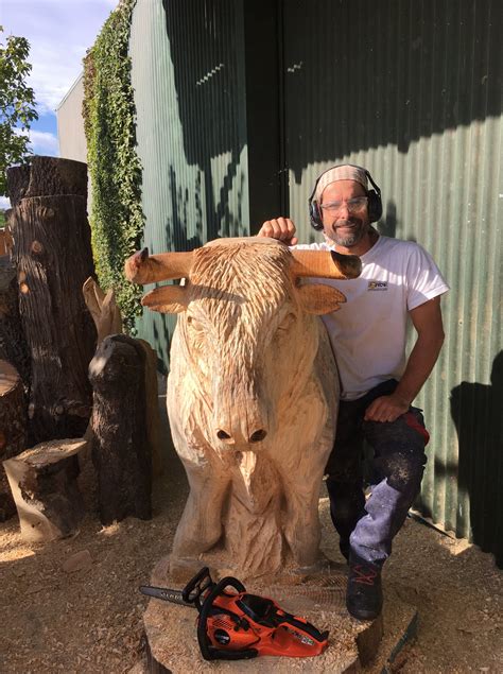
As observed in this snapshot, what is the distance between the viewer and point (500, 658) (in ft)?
8.42

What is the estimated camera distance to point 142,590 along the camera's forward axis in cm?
226

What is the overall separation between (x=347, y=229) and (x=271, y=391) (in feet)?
3.12

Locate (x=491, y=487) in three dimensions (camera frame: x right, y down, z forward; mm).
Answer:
(1423, 892, 3221)

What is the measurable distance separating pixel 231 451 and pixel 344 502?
1127 mm

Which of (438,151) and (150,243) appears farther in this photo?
(150,243)

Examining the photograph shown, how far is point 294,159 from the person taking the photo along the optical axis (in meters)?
4.64

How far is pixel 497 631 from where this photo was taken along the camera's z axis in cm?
275

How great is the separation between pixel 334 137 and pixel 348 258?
2.74 metres

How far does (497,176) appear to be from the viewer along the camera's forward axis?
2.95 meters

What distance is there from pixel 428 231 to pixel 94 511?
304 centimetres

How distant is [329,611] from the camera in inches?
84.4

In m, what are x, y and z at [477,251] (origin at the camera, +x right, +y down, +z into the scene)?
(1.29, -0.49, 3.12)

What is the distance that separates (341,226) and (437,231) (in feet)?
4.41

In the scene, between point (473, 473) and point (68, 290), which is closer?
point (473, 473)

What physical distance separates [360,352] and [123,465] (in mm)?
2121

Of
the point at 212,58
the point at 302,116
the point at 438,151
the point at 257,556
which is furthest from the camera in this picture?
the point at 212,58

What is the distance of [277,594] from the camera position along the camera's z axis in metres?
2.22

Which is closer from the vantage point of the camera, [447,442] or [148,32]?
[447,442]

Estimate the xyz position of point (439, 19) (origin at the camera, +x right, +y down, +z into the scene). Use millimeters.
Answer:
(1088, -1833, 3143)

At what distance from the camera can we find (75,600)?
3.08 metres

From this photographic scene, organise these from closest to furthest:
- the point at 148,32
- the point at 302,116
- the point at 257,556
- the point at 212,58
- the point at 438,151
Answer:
the point at 257,556
the point at 438,151
the point at 302,116
the point at 212,58
the point at 148,32

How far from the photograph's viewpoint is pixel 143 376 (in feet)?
12.9
